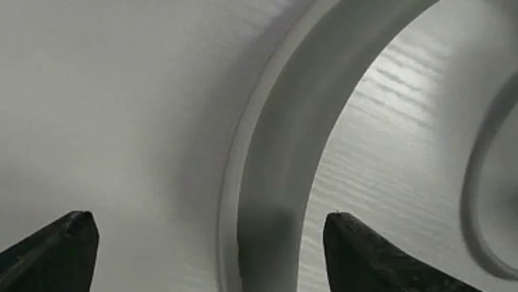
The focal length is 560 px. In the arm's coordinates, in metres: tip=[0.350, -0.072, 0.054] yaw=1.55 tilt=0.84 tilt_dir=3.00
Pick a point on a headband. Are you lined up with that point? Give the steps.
Headband: pixel (271, 198)
Spot straight below the gripper: (195, 202)
Offset right in the picture ≈ 0.021 m
Offset up in the picture ≈ 0.003 m
Picture right, in the arm's axes = (cos(yaw), sin(yaw)) = (cos(1.55), sin(1.55)) = (0.021, 1.000)
Picture up, in the arm's axes = (-sin(yaw), cos(yaw)) = (-1.000, 0.021)
Move = offset right × picture right + offset up × picture up = 0.021 × (0.021, 1.000) + 0.003 × (-1.000, 0.021) = (-0.003, 0.021) m
Goal = tip + move = (0.350, -0.072) + (-0.003, 0.021) = (0.347, -0.051) m
Distance to move = √((-0.003)² + 0.021²) = 0.021 m
Lined up (within 0.02 m)? 0.021 ≥ 0.02, so no
